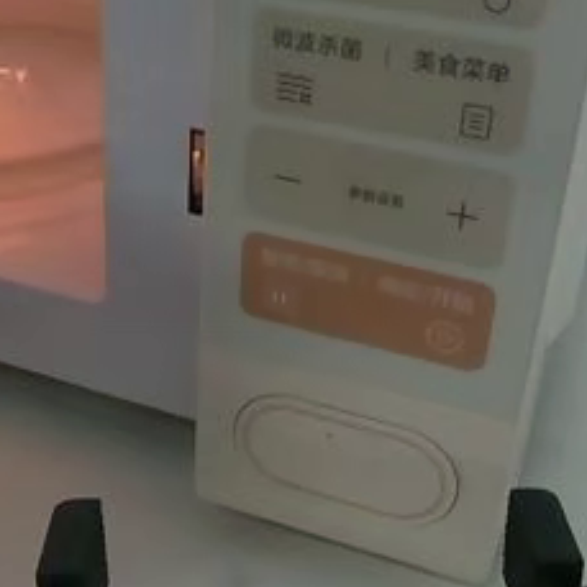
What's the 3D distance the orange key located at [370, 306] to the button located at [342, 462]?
approximately 4.7 cm
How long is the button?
approximately 5.7 cm
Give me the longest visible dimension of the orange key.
approximately 5.8 cm
